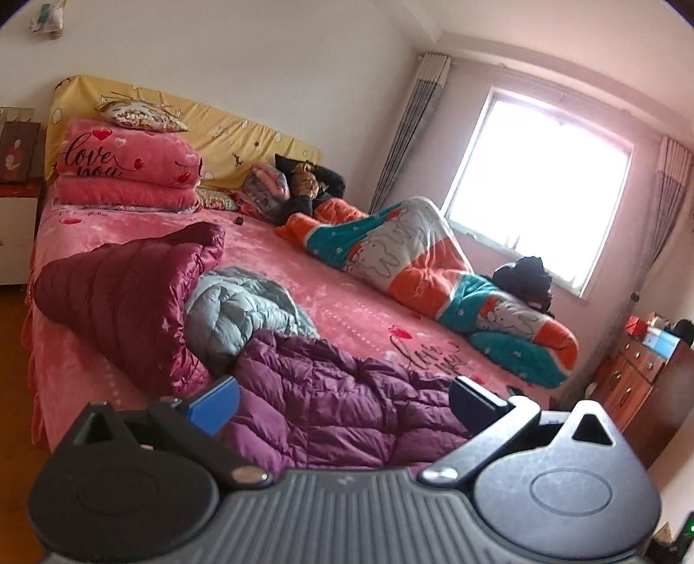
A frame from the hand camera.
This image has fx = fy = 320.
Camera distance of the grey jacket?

18.6 inches

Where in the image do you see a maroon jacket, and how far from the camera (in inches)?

(126, 300), 12.8 inches

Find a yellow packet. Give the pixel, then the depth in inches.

I can't find the yellow packet in this picture.

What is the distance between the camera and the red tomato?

This photo doesn't show any red tomato.

